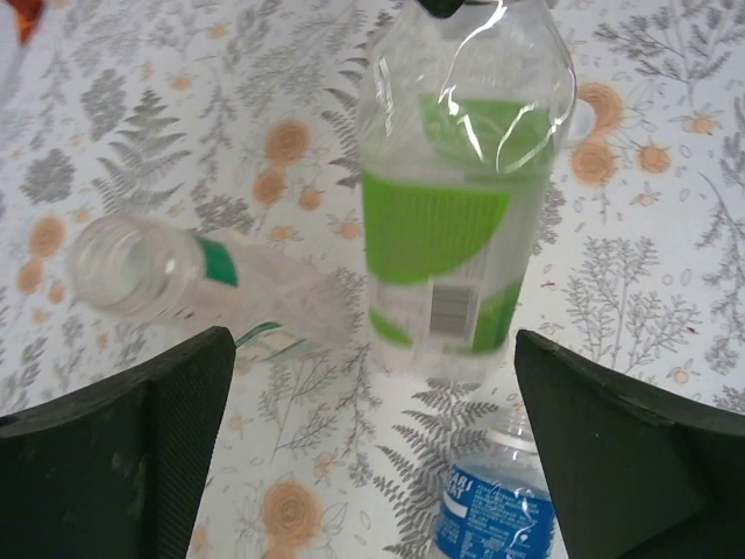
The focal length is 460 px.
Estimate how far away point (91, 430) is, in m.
0.07
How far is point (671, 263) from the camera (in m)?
0.30
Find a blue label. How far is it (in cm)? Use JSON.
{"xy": [487, 521], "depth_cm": 24.3}
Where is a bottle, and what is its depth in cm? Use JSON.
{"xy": [467, 96], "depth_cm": 11.1}
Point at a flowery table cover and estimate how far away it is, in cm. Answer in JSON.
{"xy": [192, 113], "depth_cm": 41.2}
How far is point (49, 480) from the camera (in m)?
0.07
